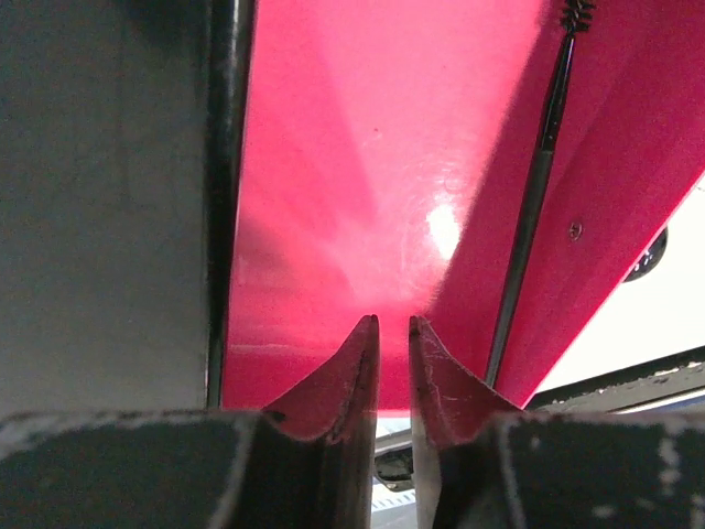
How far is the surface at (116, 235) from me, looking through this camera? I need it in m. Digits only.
0.088
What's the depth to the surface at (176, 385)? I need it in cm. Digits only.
11.5
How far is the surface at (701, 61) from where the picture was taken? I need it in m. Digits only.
0.100
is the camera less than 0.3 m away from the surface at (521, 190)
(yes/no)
yes
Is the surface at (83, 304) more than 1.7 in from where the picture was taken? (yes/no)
yes
